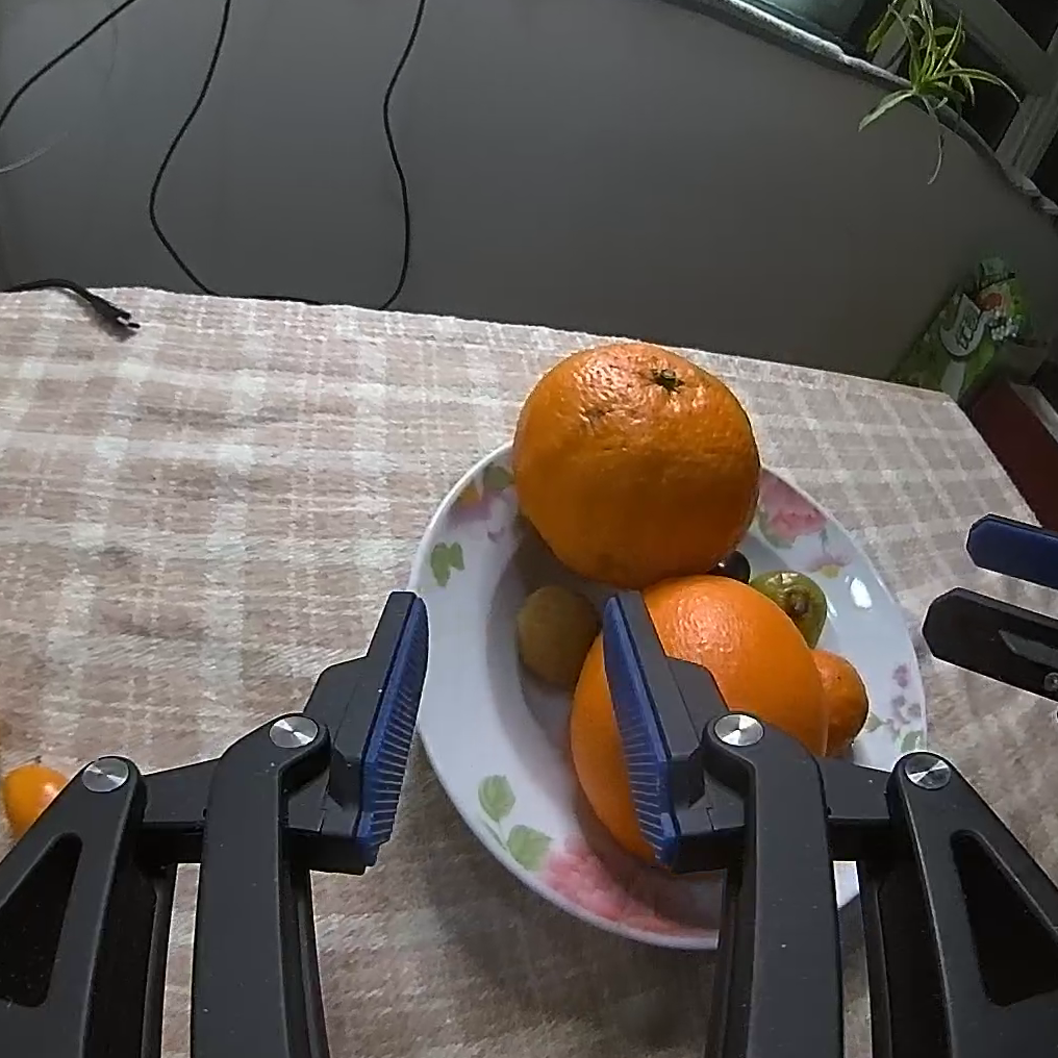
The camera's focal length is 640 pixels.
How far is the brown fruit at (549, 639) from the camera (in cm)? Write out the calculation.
True span ≈ 2.7 cm
Opposite edges: (534, 674), (572, 590)
Apparent span = √((572 − 534)² + (674 − 590)²) = 92 px
Distance = focal length × true span / apparent span = 640 × 2.7 / 92 = 18.8 cm
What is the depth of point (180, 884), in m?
0.12
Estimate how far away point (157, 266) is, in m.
0.49
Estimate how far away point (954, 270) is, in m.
0.73
